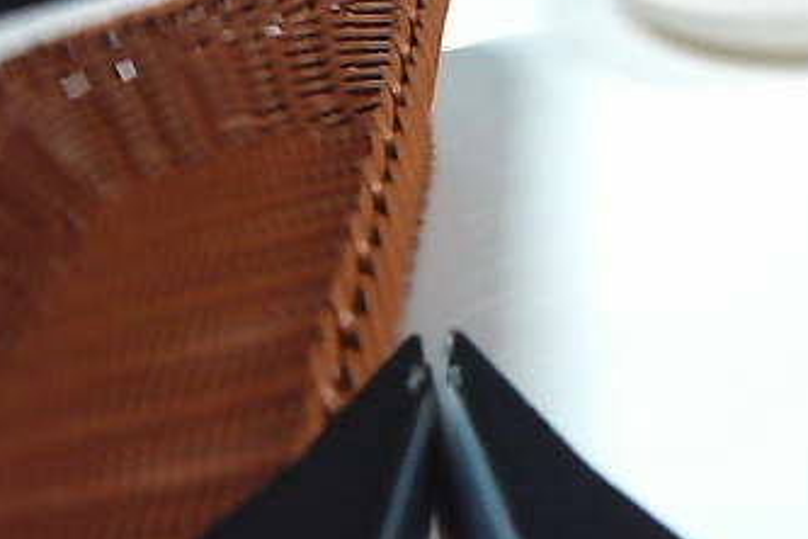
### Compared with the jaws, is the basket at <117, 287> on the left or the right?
Left, that's it.

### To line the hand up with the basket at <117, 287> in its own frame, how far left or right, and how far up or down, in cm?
It's 10.7 cm to the left and 10.2 cm down.

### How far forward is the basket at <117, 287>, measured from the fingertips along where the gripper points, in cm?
22.0 cm from the fingertips.

